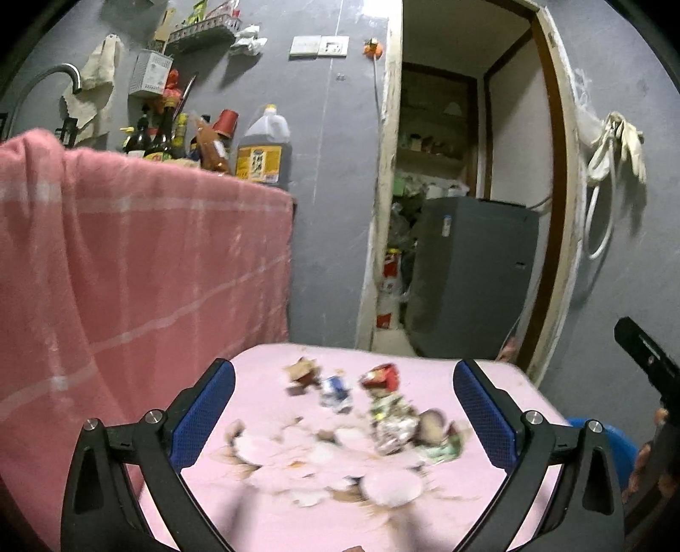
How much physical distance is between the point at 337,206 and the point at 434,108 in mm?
1714

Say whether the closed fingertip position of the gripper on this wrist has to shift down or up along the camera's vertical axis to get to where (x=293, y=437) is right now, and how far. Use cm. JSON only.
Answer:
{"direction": "down", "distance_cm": 10.5}

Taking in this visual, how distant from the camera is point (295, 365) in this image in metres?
0.268

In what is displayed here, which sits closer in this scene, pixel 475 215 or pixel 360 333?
pixel 360 333

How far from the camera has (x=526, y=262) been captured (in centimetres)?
103.1

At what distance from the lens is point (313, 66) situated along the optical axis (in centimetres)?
55.1

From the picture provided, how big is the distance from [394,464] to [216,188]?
0.332m

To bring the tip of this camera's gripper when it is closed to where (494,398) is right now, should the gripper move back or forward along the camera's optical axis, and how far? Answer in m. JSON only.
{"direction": "back", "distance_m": 0.059}

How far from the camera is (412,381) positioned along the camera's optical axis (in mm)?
331

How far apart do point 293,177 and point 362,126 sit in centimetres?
23.4

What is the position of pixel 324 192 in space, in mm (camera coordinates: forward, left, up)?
(654, 46, 244)

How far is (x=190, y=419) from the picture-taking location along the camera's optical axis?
0.209 ft

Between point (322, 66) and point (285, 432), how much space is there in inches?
33.09

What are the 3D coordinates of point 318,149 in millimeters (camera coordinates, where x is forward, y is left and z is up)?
(623, 62, 362)

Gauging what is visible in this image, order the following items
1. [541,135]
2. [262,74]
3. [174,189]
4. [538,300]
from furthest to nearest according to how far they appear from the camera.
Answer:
[541,135] > [538,300] > [262,74] > [174,189]

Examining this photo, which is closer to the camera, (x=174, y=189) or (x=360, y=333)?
(x=174, y=189)

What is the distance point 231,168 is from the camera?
56.8 centimetres

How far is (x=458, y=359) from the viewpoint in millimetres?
1170

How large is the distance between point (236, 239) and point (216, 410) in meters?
0.288

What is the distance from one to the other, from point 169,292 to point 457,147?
2.136 metres

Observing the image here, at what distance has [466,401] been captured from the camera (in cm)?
8.8

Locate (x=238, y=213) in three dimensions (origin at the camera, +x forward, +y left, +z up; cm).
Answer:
(32.4, 13.9, 9.8)

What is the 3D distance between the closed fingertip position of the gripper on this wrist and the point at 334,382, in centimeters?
15.5

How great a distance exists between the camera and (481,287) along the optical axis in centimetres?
106.1

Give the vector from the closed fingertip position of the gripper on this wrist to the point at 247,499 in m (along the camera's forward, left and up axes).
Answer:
(0.004, 0.069, -0.123)

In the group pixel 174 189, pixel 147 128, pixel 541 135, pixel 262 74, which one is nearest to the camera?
pixel 174 189
